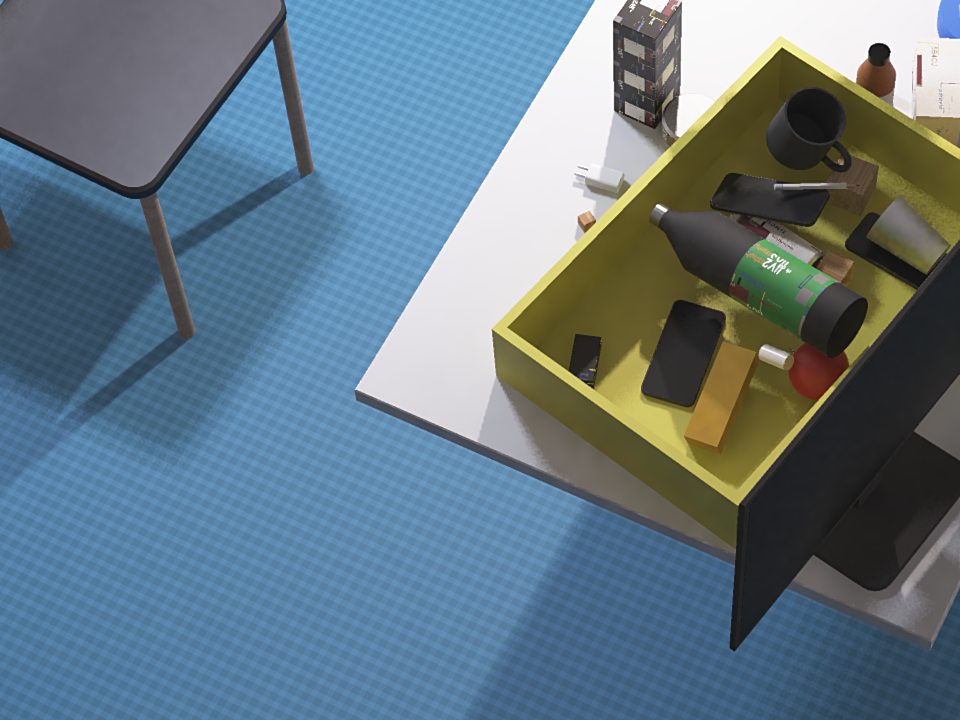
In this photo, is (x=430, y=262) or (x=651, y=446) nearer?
(x=651, y=446)

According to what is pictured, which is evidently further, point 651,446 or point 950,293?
point 651,446

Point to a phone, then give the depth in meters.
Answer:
[768,200], 3.556 meters

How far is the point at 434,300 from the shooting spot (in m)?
3.586

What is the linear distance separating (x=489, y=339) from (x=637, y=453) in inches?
11.58

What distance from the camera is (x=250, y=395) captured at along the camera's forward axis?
4454 mm

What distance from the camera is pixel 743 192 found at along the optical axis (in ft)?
11.733

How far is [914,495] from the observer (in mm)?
3390

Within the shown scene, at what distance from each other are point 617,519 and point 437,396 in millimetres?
863

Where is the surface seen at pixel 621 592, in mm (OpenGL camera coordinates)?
(224, -369, -4236)

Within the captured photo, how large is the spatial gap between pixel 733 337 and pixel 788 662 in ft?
2.686

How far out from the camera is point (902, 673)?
163.03 inches

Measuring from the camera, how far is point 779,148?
11.731ft

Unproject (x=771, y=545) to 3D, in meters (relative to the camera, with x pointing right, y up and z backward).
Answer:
(0.336, -0.214, -3.074)

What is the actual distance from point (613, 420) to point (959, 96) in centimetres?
69.6

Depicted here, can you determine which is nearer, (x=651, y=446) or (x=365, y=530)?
(x=651, y=446)

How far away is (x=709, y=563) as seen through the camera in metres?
4.253

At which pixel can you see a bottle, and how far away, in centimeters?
[764,278], 340.0 centimeters

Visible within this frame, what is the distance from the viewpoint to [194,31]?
4266 millimetres
